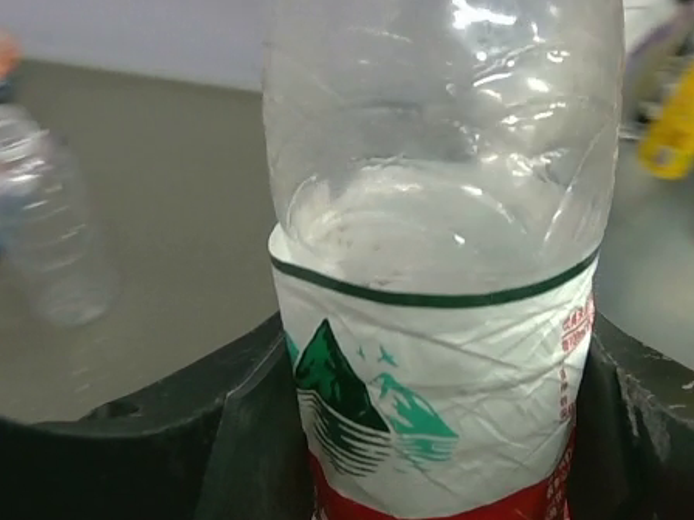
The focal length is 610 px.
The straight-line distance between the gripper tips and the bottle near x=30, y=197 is 37 cm.
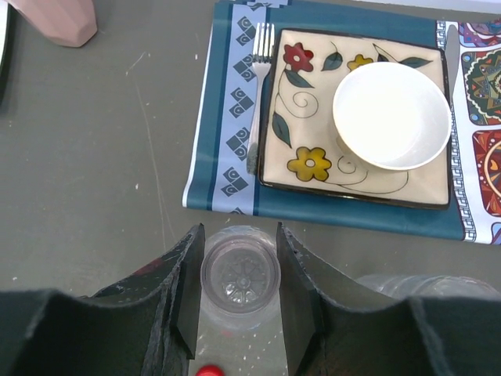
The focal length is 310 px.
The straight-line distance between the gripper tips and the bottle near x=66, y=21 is 37 cm.
